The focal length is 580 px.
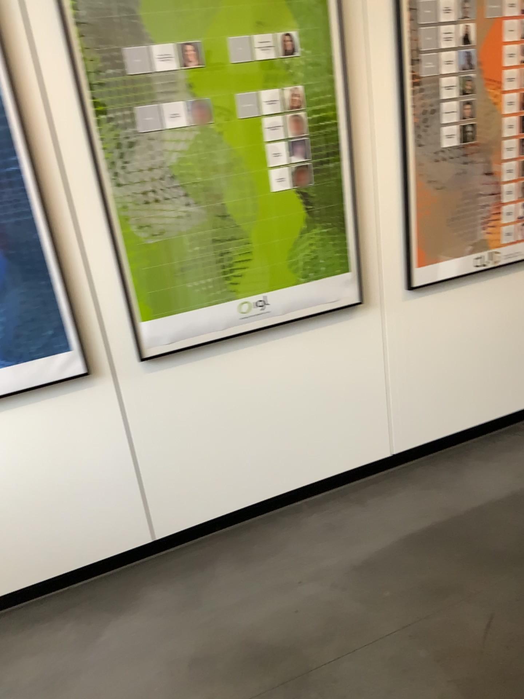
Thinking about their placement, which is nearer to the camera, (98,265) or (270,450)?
(98,265)

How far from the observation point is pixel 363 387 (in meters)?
2.53

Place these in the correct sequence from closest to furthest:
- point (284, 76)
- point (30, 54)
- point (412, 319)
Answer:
point (30, 54) < point (284, 76) < point (412, 319)

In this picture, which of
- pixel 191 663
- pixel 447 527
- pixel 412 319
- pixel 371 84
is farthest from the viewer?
pixel 412 319

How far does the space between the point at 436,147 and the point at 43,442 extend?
1.85 metres

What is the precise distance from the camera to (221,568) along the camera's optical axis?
2252 mm

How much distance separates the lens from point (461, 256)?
98.5 inches

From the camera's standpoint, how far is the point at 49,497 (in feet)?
6.98

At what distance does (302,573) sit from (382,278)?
119cm

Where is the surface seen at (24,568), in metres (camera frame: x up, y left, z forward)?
(-0.84, 0.88, 2.17)

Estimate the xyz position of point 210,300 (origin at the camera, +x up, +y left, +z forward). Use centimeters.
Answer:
(15, 18, 212)

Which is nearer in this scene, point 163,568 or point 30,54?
point 30,54

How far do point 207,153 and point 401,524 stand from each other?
1.60 metres

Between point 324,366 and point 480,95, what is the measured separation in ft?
4.04

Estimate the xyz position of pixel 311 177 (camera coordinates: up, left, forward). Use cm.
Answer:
(60, -18, 212)

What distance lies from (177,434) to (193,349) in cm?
34

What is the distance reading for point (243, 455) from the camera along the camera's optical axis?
240cm

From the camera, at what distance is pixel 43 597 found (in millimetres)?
2215

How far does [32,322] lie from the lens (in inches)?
75.2

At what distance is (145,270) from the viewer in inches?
78.7

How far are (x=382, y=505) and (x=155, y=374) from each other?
3.65 ft

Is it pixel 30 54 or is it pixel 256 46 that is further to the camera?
pixel 256 46

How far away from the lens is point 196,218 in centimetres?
201
